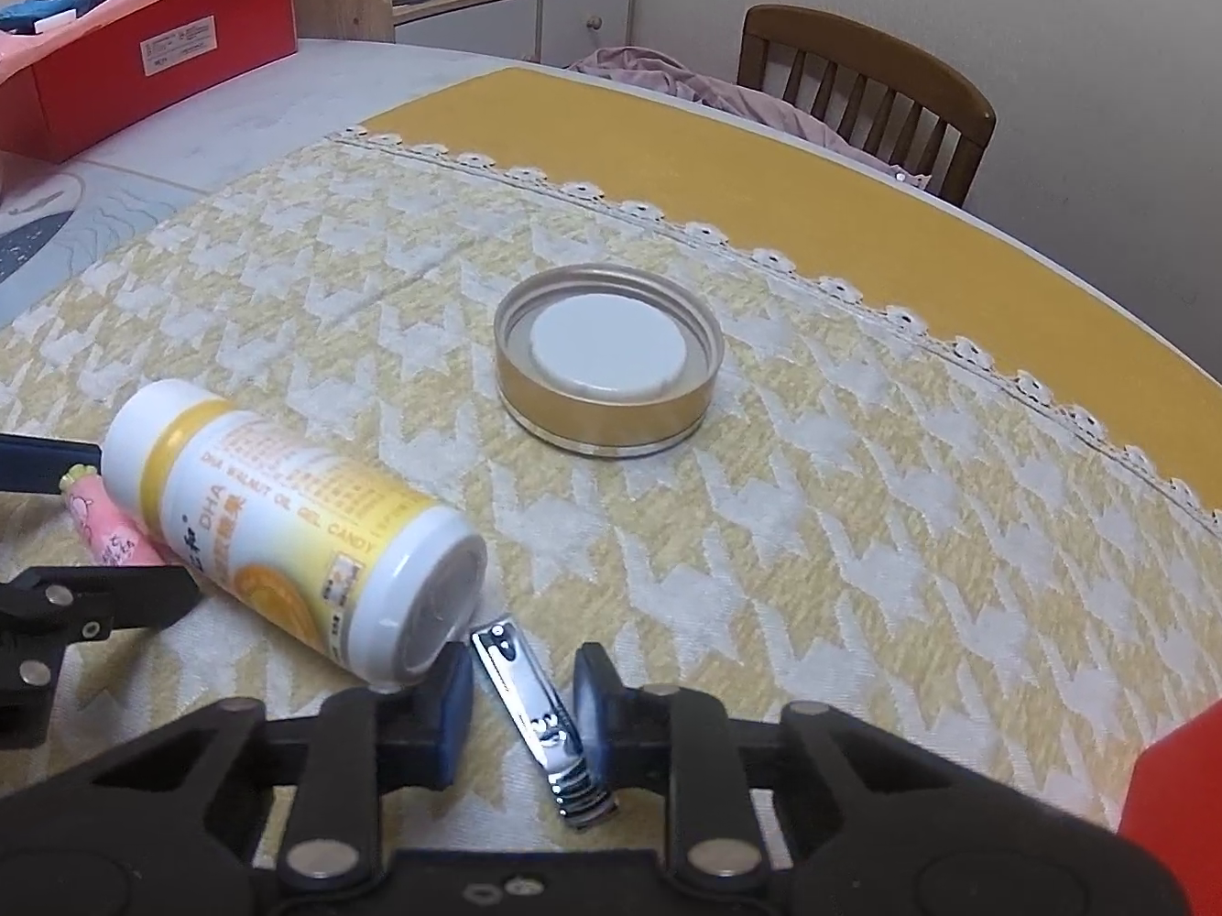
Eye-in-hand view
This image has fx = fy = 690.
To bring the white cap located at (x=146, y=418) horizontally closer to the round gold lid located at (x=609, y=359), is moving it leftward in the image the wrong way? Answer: yes
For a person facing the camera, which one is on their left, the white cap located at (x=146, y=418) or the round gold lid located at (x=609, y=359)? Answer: the round gold lid
